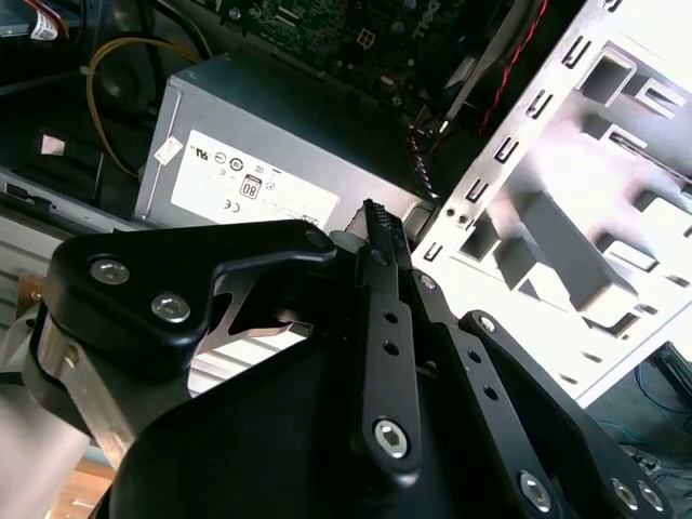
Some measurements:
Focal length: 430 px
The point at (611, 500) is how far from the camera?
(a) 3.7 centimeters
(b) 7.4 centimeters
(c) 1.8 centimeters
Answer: b
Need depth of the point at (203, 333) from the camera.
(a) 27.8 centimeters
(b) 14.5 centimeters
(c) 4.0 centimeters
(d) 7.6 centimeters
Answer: d
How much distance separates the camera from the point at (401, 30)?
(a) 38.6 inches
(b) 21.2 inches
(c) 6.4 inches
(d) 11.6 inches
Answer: d
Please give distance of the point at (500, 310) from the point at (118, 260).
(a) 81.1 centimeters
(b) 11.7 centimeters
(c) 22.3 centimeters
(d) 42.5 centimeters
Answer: d
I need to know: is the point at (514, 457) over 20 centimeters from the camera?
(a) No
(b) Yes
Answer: a
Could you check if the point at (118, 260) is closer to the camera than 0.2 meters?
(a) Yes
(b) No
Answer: a
